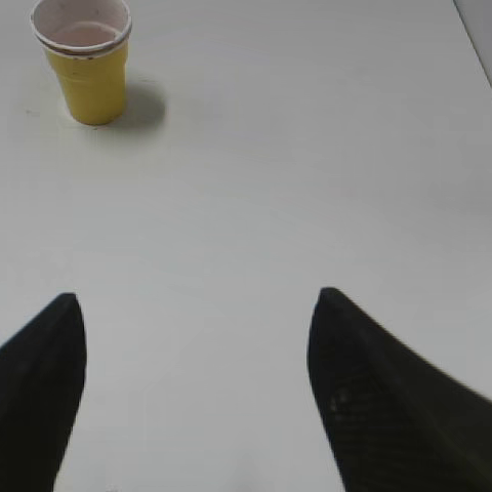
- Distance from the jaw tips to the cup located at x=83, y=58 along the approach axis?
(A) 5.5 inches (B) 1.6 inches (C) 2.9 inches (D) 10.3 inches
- D
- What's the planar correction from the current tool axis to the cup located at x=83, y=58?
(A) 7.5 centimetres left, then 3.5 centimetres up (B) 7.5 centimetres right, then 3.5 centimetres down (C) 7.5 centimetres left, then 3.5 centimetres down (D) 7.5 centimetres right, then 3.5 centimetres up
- A
